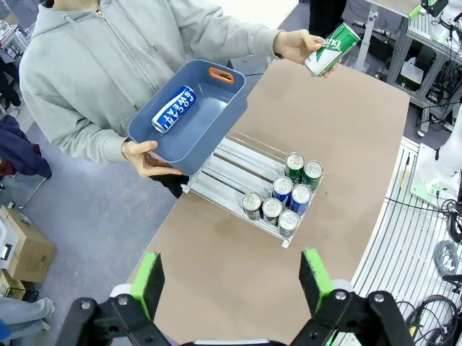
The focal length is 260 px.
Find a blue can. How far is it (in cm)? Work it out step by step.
Position in the image: (166, 118)
Opposite edges: (155, 129), (192, 91)
Apparent size = sqrt((192 - 155)^2 + (129 - 91)^2) = 53 px
Physical size: about 14.2 cm
Depth = focal length * physical size / apparent size = 260 * 14.2 / 53 = 69.7 cm
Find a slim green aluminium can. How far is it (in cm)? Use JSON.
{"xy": [343, 39], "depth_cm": 46.4}
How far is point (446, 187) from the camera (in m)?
0.77
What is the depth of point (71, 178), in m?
2.03
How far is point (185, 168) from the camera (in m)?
0.59
